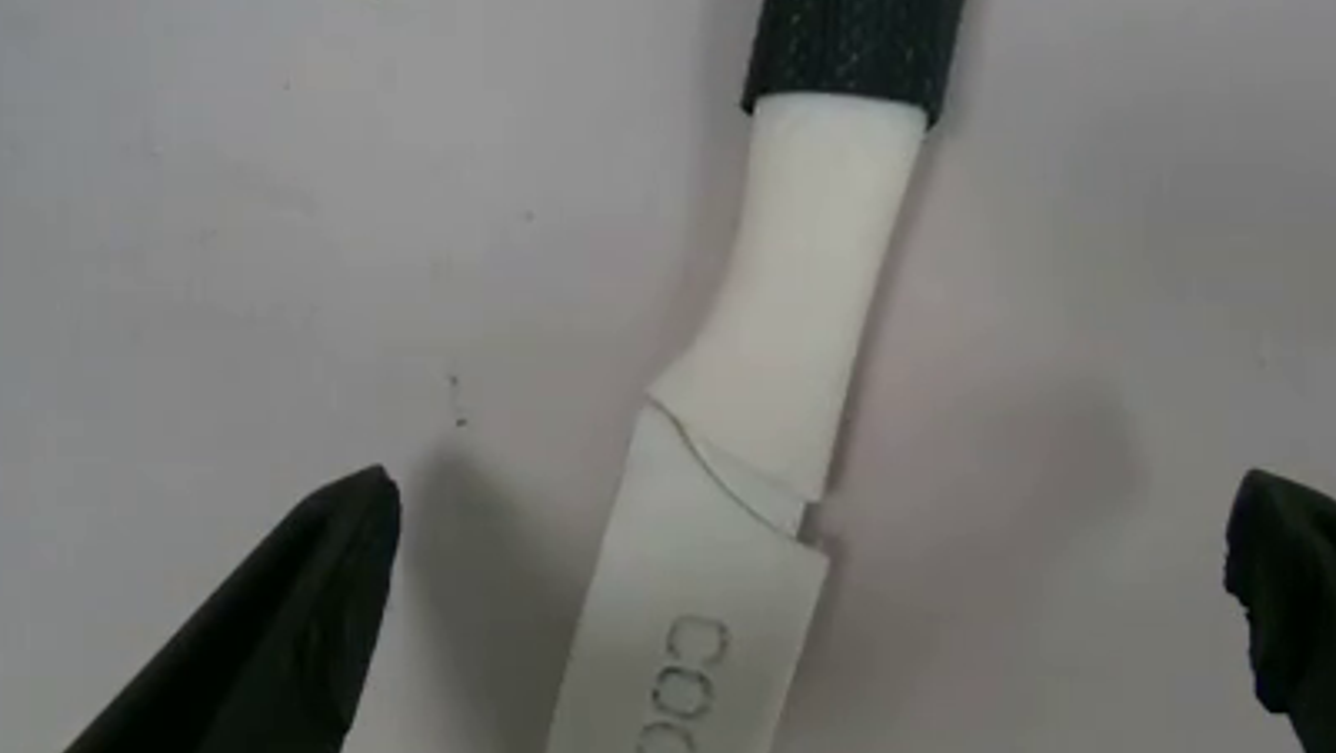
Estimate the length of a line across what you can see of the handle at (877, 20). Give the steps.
True size ≈ 2.1 cm
Endpoints: (763, 13), (953, 26)
Size in the image = √((953 − 763)² + (26 − 13)²) = 190 px
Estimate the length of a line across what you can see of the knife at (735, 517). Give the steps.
True size ≈ 2.2 cm
Endpoints: (620, 485), (800, 536)
Size in the image = √((800 − 620)² + (536 − 485)²) = 187 px
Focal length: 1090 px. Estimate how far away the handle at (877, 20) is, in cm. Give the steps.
Distance = focal length × true size / size in the image = 1090 × 2.1 / 190 = 12.0 cm
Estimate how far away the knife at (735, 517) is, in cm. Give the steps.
Distance = focal length × true size / size in the image = 1090 × 2.2 / 187 = 12.8 cm
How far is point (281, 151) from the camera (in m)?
0.132
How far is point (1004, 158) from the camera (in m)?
0.132
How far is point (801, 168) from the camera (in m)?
0.123
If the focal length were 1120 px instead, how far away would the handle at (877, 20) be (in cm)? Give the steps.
Distance = focal length × true size / size in the image = 1120 × 2.1 / 190 = 12.4 cm
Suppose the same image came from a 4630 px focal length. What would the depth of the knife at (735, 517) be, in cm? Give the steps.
Distance = focal length × true size / size in the image = 4630 × 2.2 / 187 = 54.5 cm
